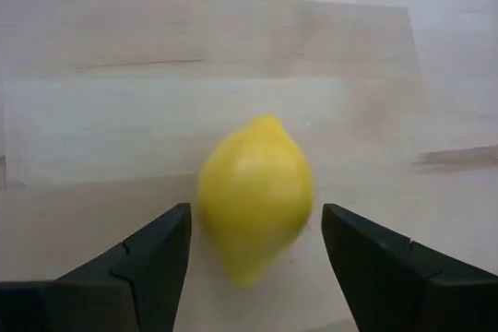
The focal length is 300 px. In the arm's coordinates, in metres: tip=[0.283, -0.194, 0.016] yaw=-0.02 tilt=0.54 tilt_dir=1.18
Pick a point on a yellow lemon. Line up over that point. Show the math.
Yellow lemon: pixel (254, 211)
Going straight down, the gripper lands at: (265, 216)
Error right in the picture: about -0.006 m
Error up in the picture: about 0.002 m
Picture right, in the arm's axes = (cos(yaw), sin(yaw)) = (cos(-0.02), sin(-0.02)) = (1.000, -0.020)
Picture up, in the arm's axes = (-sin(yaw), cos(yaw)) = (0.020, 1.000)
Move = error right * picture right + error up * picture up = -0.006 * (1.000, -0.020) + 0.002 * (0.020, 1.000) = (-0.006, 0.002) m
Goal = tip + move = (0.283, -0.194) + (-0.006, 0.002) = (0.277, -0.192) m
Distance to move = sqrt((-0.006)^2 + 0.002^2) = 0.006 m
Lined up already (within 0.02 m)? 0.006 < 0.02, so yes
